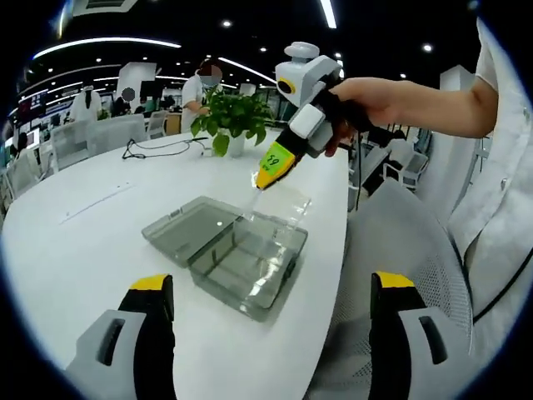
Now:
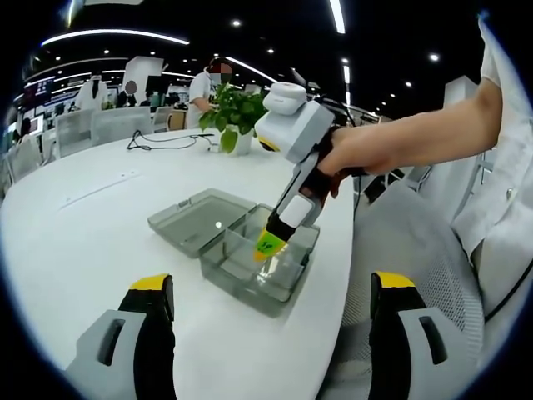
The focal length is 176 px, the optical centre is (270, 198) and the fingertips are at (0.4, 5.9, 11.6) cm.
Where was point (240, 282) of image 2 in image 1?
[226, 289]
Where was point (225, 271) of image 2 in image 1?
[212, 280]
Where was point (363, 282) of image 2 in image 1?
[354, 285]
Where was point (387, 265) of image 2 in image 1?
[381, 266]
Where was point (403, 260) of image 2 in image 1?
[397, 260]
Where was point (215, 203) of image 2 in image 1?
[205, 211]
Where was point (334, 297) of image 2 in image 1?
[323, 301]
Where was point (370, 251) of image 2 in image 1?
[364, 250]
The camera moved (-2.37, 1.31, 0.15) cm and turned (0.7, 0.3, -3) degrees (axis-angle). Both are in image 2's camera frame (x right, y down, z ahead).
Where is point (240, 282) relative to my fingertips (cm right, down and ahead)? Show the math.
In image 1: (226, 289)
Lens distortion: too large to triangulate
Depth ≈ 16.5 cm
Right of the camera ≈ -3.1 cm
Down from the camera ≈ 8.6 cm
Offset = (right, down, depth) − fingertips = (-3.1, 8.6, 16.5) − (0.4, 5.9, 11.6) = (-3.5, 2.7, 4.9) cm
Would closing now pinch that exact spot? no
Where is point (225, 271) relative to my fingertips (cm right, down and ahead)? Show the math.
In image 1: (212, 280)
Lens distortion: too large to triangulate
Depth ≈ 17.3 cm
Right of the camera ≈ -4.8 cm
Down from the camera ≈ 7.8 cm
Offset = (right, down, depth) − fingertips = (-4.8, 7.8, 17.3) − (0.4, 5.9, 11.6) = (-5.2, 1.9, 5.7) cm
Would closing now pinch that exact spot? no
